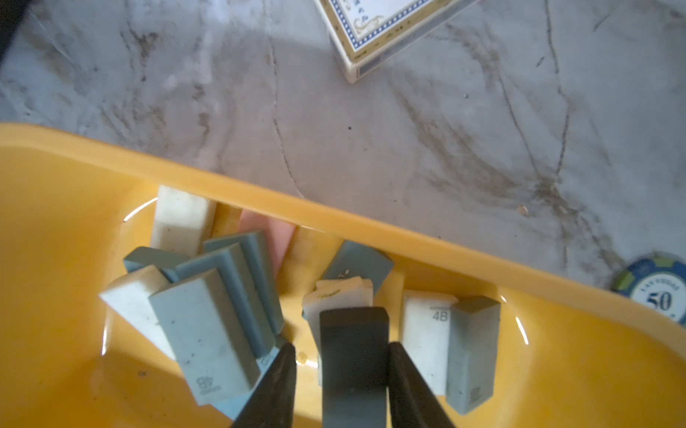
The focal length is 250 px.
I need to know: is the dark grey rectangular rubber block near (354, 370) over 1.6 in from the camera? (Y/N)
Y
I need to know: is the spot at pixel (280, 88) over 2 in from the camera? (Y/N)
Y
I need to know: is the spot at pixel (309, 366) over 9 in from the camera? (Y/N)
N
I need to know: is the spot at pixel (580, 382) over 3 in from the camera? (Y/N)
Y
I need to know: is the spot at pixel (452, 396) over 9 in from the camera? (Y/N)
N
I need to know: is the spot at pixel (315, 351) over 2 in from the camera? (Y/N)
Y
